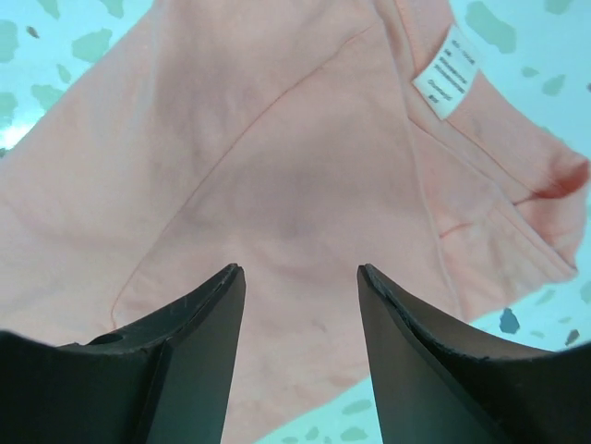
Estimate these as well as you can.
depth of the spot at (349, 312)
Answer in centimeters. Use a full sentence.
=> The range from the camera to the spot at (349, 312) is 22.7 centimeters.
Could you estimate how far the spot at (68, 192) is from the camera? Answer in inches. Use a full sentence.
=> From the viewpoint of this photo, the spot at (68, 192) is 7.5 inches away.
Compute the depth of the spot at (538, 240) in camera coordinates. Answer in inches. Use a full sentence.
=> From the viewpoint of this photo, the spot at (538, 240) is 8.5 inches away.
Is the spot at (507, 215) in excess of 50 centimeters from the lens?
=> no
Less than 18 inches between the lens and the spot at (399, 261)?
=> yes
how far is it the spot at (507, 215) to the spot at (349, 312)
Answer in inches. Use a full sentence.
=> In the real scene, the spot at (507, 215) and the spot at (349, 312) are separated by 4.3 inches, point to point.
